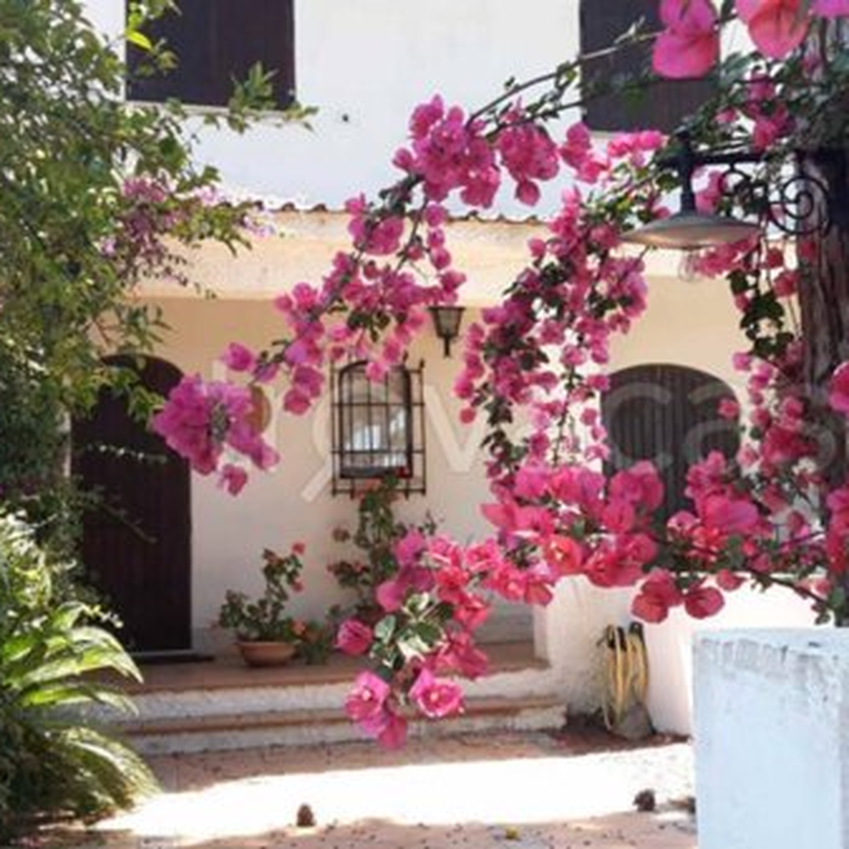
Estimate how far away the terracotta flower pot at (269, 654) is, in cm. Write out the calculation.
Endpoints: (239, 654), (295, 654)
True size ≈ 37.1 cm
Size in pixels = 295 - 239 = 56 px
Focal length ≈ 1520 px
Distance from the camera = focal length × true size / size in pixels = 1520 × 37.1 / 56 = 1007.0 cm
